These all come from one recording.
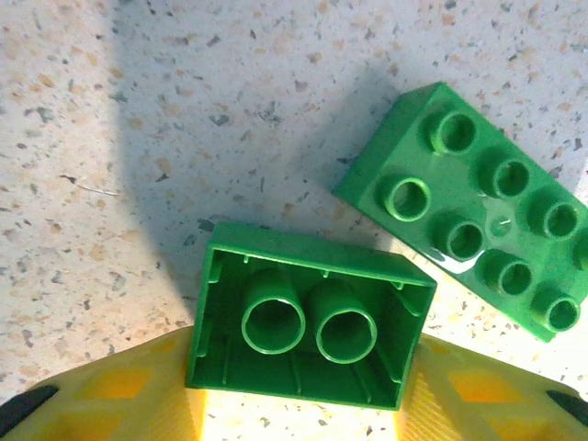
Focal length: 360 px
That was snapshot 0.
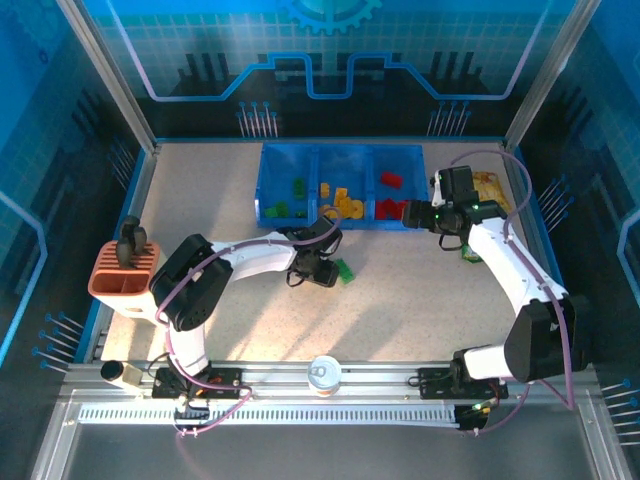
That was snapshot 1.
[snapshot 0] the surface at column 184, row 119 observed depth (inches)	3
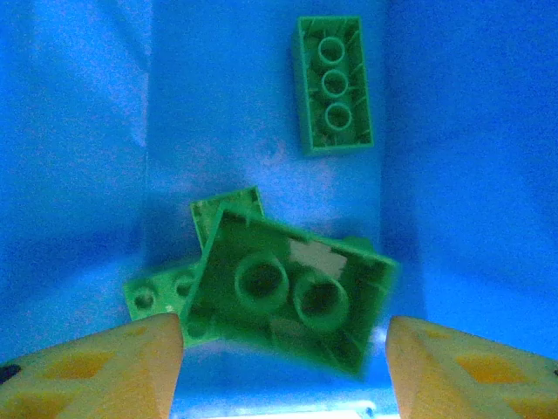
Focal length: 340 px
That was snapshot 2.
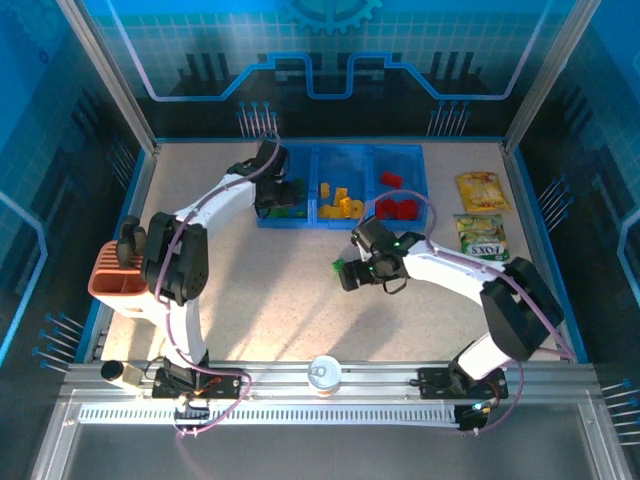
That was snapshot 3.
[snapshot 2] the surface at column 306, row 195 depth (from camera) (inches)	7
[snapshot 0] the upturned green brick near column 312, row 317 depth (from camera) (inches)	3
